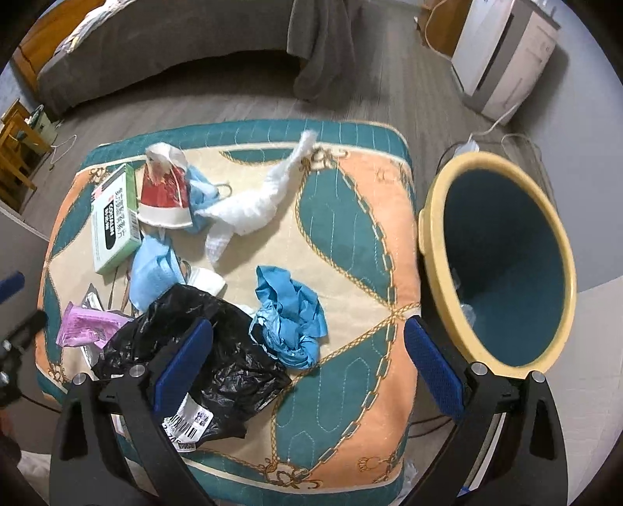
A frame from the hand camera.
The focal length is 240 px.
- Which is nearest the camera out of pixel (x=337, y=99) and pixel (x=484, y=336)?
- pixel (x=484, y=336)
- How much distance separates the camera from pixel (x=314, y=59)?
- 0.488 metres
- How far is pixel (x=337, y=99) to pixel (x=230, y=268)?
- 0.639 metres
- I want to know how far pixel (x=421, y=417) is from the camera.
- 0.343 metres
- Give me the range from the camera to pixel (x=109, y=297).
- 0.191 metres
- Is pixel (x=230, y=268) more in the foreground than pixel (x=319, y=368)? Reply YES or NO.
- NO
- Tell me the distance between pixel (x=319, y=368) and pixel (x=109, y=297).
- 0.230 metres
